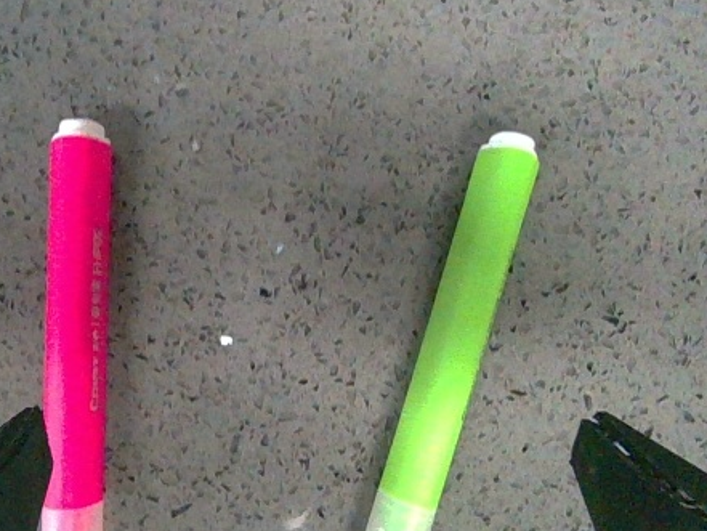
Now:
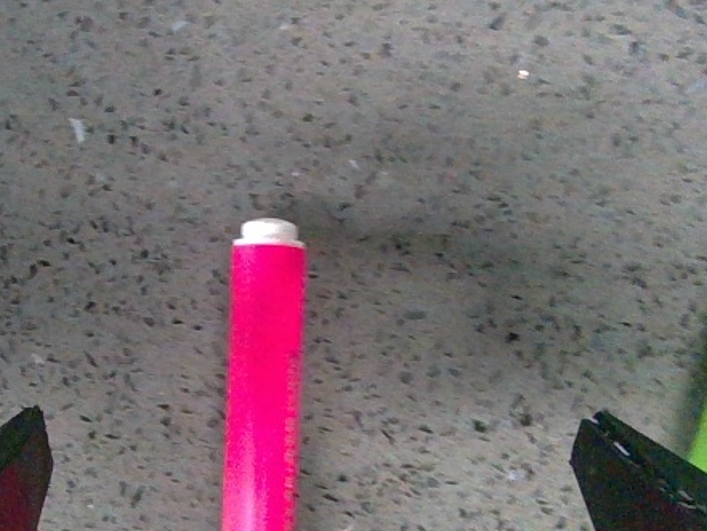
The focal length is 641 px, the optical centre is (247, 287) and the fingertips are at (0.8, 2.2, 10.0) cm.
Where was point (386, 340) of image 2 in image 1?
[185, 223]
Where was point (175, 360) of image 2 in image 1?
[9, 245]
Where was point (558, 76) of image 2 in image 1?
[324, 4]
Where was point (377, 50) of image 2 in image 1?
out of view
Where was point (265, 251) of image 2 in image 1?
[73, 143]
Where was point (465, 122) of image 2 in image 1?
[248, 43]
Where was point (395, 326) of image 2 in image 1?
[192, 211]
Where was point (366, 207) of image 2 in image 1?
[167, 114]
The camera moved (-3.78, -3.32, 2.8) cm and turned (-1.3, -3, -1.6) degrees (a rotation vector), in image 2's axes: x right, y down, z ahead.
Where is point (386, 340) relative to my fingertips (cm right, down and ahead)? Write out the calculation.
In image 1: (185, 223)
Lens distortion: small
With the camera's turn undone = (185, 223) rotated by (1.3, 3, 1.6) degrees = (221, 207)
Disparity in x = 221 - 386 = -165 px
Pixels from centre = 221 - 247 = -26 px
Depth = (focal length · move right - pixels from centre · move ahead) / disparity = (641 · (-3.78) - (-26) · 2.8) / (-165) = (-2422.98 - (-72.8)) / (-165) = -2350.18 / (-165) = 14.2 cm
Right of the camera = (x - centre x) · depth / focal length = (386 - 247) · 14.2 / 641 = 3.1 cm
Down from the camera = (y - centre y) · depth / focal length = (340 - 287) · 14.2 / 641 = 1.2 cm
From the fingertips = (right, down, depth) - fingertips = (3.1, 1.2, 14.2) - (0.8, 2.2, 10.0) = (2.3, -1.0, 4.2) cm
Is that point where the fingertips would close? no
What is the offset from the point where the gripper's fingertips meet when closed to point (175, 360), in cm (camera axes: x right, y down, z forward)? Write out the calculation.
In image 1: (9, 245)
Lens distortion: small
With the camera's turn undone = (9, 245) rotated by (1.3, 3, 1.6) degrees = (48, 225)
Disparity in y = 225 - 360 = -135 px
Pixels from centre = 225 - 287 = -62 px
Depth = (focal length · move down - pixels from centre · move ahead) / disparity = (641 · (-3.32) - (-62) · 2.8) / (-135) = (-2128.12 - (-173.6)) / (-135) = -1954.52 / (-135) = 14.5 cm
Right of the camera = (x - centre x) · depth / focal length = (175 - 247) · 14.5 / 641 = -1.6 cm
Down from the camera = (y - centre y) · depth / focal length = (360 - 287) · 14.5 / 641 = 1.7 cm
From the fingertips = (right, down, depth) - fingertips = (-1.6, 1.7, 14.5) - (0.8, 2.2, 10.0) = (-2.4, -0.5, 4.5) cm
Is that point where the fingertips would close? no
